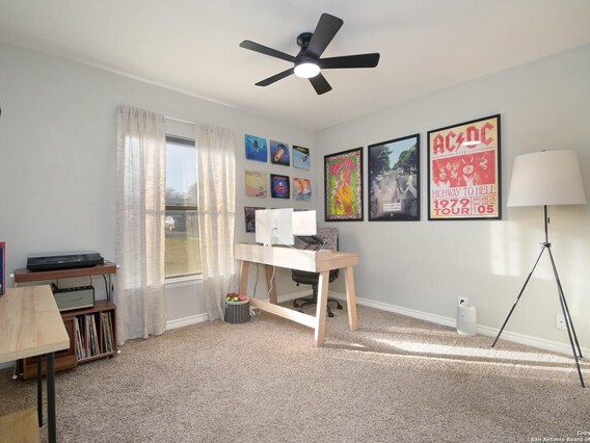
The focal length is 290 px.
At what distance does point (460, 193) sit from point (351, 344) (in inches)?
73.8

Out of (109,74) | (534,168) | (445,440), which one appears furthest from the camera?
(109,74)

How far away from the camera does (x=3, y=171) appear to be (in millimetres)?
2199

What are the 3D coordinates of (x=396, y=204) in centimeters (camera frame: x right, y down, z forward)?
(122, -21, 356)

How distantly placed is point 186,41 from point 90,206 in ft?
5.34

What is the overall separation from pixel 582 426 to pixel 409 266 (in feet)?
6.37

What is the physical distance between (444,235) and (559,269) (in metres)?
0.95

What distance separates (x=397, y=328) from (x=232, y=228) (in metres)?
2.10

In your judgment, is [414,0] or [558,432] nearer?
[558,432]

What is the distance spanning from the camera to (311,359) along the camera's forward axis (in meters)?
2.38

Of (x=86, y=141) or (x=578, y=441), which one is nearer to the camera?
(x=578, y=441)

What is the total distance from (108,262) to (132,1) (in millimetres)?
1926

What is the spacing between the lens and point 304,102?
342 centimetres

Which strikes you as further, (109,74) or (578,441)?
(109,74)

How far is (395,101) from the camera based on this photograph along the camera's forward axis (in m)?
3.46

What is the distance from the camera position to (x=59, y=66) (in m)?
2.44

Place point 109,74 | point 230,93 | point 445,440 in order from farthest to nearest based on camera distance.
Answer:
1. point 230,93
2. point 109,74
3. point 445,440

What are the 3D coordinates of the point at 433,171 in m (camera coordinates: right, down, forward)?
(1.51, -0.55, 3.24)

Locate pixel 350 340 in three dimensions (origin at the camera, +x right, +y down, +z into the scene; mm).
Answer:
(517, 1112, 2750)

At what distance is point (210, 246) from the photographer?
10.6 feet

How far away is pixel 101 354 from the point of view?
7.53 ft

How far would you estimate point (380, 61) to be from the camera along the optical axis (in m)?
2.60

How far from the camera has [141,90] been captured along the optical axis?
9.40 feet
